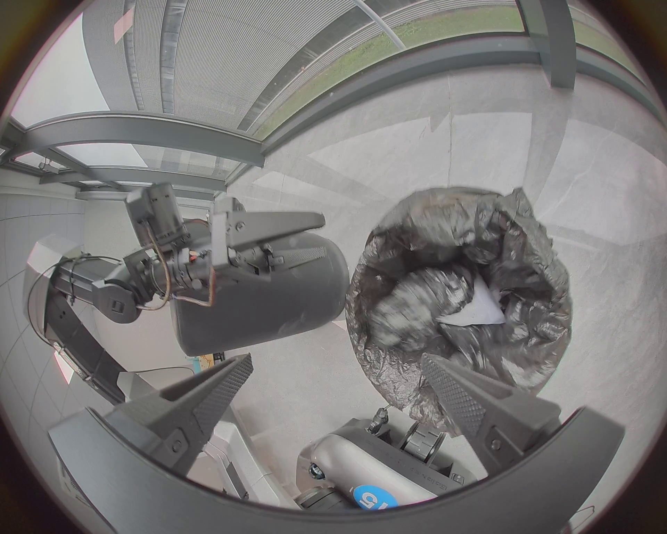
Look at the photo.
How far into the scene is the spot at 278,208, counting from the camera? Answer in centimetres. 90.7 cm.
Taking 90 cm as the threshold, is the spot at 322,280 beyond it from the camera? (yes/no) No.
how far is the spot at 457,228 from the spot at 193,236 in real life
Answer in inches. 10.0 in.
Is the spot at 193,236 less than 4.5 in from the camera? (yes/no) No.
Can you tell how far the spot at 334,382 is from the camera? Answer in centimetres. 60.4 cm.
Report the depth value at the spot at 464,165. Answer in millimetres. 297 mm.
